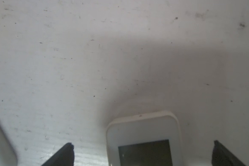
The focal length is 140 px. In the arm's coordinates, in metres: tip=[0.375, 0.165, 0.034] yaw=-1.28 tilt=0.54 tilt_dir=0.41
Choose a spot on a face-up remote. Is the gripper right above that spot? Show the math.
Face-up remote: at (139, 128)
Going straight down, the gripper lands at: (143, 144)
Gap right in the picture ≈ -0.002 m
Gap up in the picture ≈ 0.010 m
Picture right, in the arm's axes = (cos(yaw), sin(yaw)) = (cos(-1.28), sin(-1.28)) = (0.287, -0.958)
Picture up, in the arm's axes = (-sin(yaw), cos(yaw)) = (0.958, 0.287)
Move = gap right · picture right + gap up · picture up = -0.002 · (0.287, -0.958) + 0.010 · (0.958, 0.287) = (0.009, 0.005) m
Goal = tip + move = (0.375, 0.165) + (0.009, 0.005) = (0.384, 0.170) m
Distance to move = √(0.009² + 0.005²) = 0.010 m
Lined up (within 0.02 m)? 0.010 < 0.02, so yes
